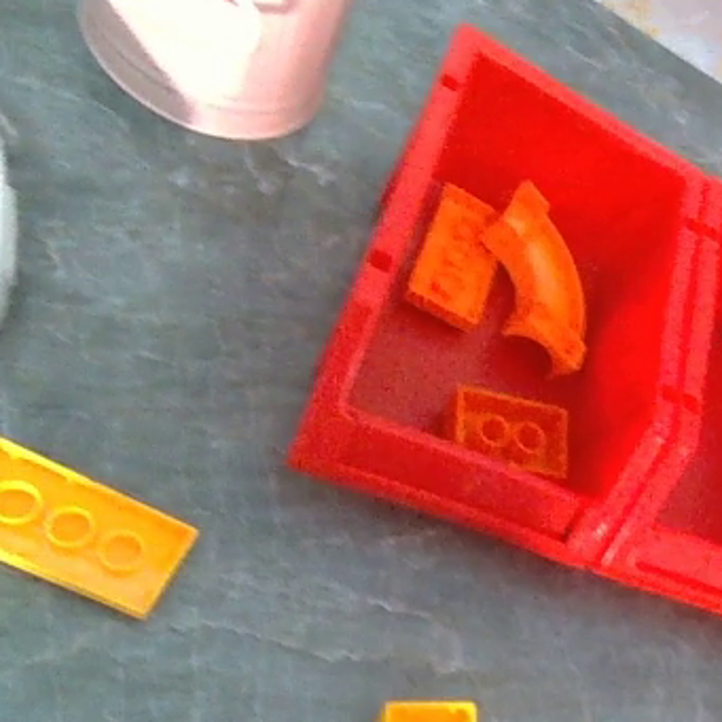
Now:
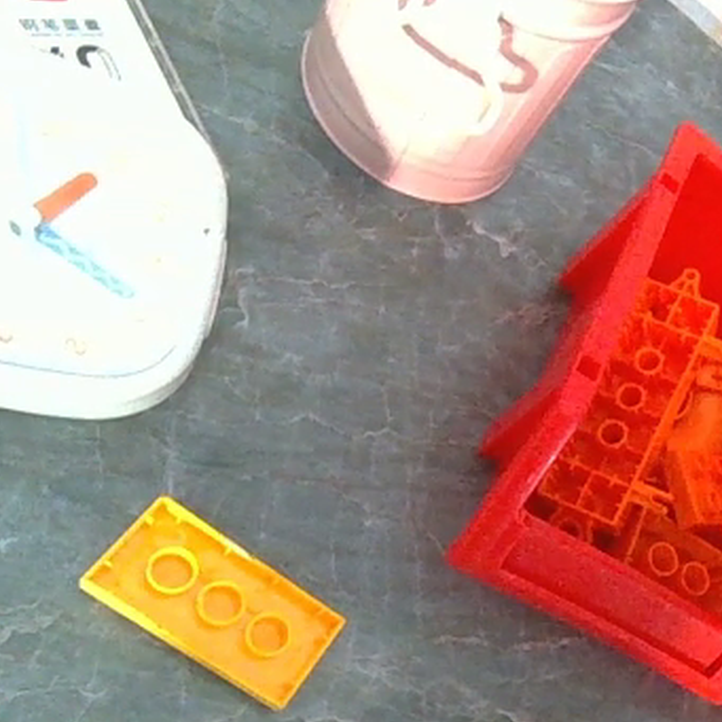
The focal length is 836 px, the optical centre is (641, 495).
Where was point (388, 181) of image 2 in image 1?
[190, 123]
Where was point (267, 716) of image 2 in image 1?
[135, 626]
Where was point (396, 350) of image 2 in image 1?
[222, 283]
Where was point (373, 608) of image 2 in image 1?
[230, 520]
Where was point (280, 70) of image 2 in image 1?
[58, 28]
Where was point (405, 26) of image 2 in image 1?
out of view
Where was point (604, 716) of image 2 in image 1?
[478, 596]
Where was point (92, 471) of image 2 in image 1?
out of view
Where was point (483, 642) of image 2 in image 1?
[347, 541]
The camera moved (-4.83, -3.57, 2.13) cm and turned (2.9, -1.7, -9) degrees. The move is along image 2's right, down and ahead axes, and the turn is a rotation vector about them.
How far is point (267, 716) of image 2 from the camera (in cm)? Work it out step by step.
In image 1: (135, 626)
Lens distortion: small
With the camera's turn undone = (135, 626) rotated by (-2.9, 1.7, 9) degrees = (148, 589)
Shift in y = 589 − 716 = -127 px
Pixels from centre = 589 − 495 = 94 px
Depth = (focal length × move down − pixels from centre × move ahead) / shift = (836 × (-3.57) − 94 × 2.13) / (-127) = (-2984.52 − 200.22) / (-127) = -3184.74 / (-127) = 25.1 cm
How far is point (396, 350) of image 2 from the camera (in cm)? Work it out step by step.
In image 1: (222, 283)
Lens distortion: small
With the camera's turn undone = (222, 283) rotated by (-2.9, 1.7, 9) degrees = (292, 271)
Shift in x = 292 − 396 = -104 px
Pixels from centre = 292 − 641 = -349 px
Depth = (focal length × move right − pixels from centre × move ahead) / shift = (836 × (-4.83) − (-349) × 2.13) / (-104) = (-4037.88 − (-743.37)) / (-104) = -3294.51 / (-104) = 31.7 cm
